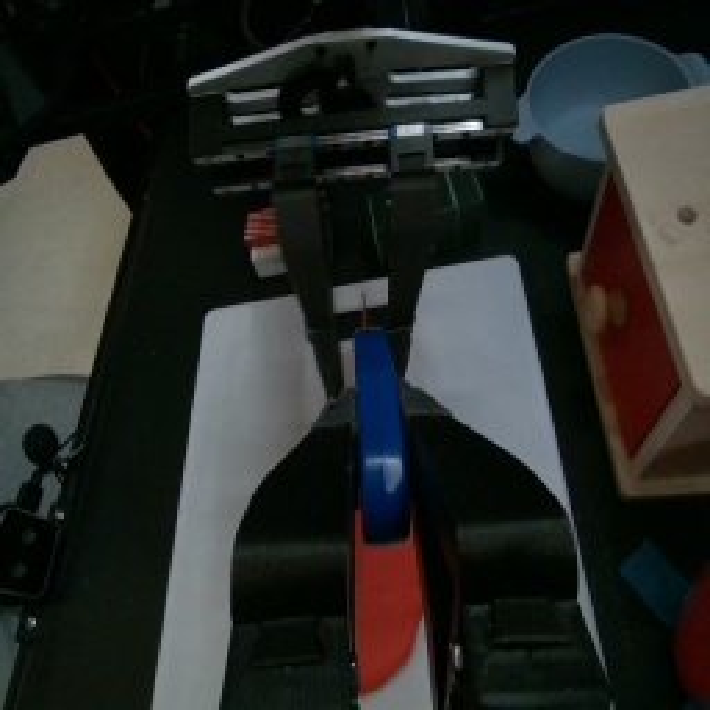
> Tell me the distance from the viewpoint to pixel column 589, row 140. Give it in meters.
0.411
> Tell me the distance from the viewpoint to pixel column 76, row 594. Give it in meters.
0.339
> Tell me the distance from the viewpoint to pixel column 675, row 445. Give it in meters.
0.246
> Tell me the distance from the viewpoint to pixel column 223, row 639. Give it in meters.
0.303
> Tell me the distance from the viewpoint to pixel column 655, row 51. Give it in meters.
0.370
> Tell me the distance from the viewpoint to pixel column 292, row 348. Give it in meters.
0.402
